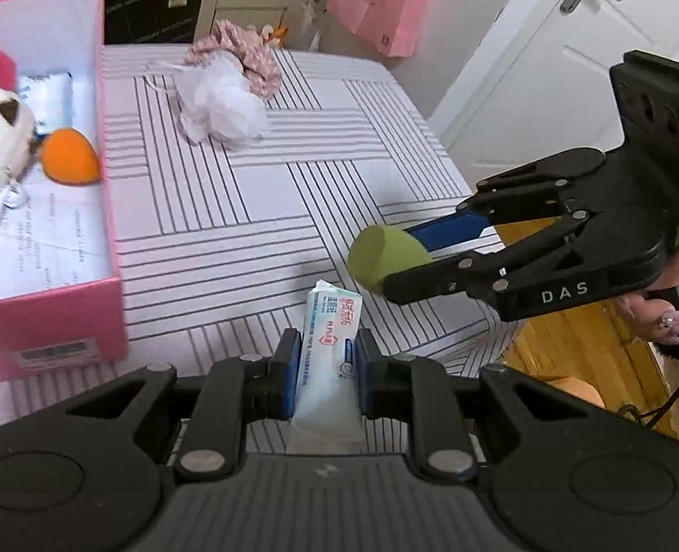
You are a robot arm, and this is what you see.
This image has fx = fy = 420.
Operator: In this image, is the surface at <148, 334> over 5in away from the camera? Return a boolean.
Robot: True
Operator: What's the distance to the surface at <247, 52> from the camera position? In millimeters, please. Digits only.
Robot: 387
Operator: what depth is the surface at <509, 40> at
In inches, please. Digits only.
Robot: 31.8
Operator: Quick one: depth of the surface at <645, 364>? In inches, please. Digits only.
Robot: 58.2
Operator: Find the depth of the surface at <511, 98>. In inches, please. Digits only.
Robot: 40.2
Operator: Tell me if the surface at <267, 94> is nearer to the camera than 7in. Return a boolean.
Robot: False
